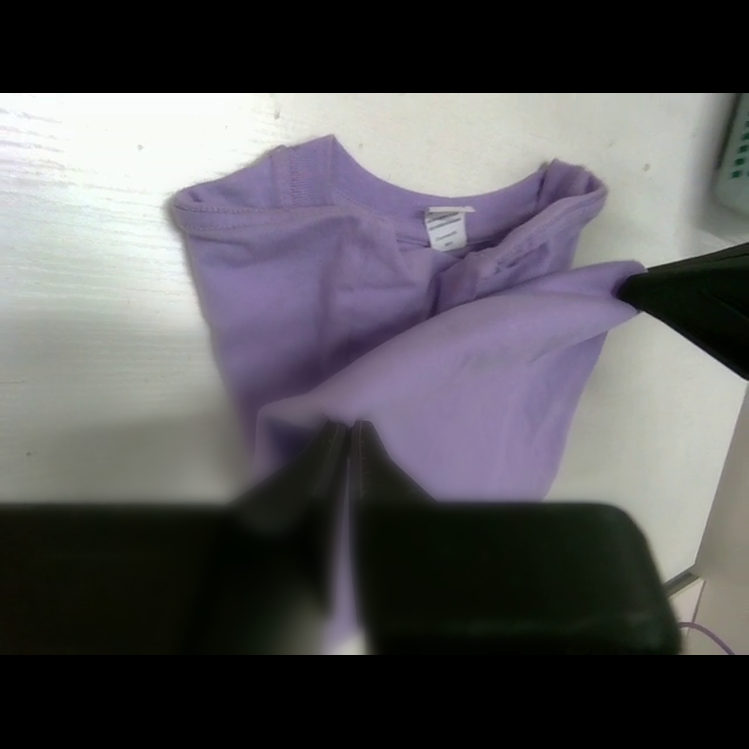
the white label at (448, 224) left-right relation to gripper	right
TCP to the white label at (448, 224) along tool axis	14.5 centimetres
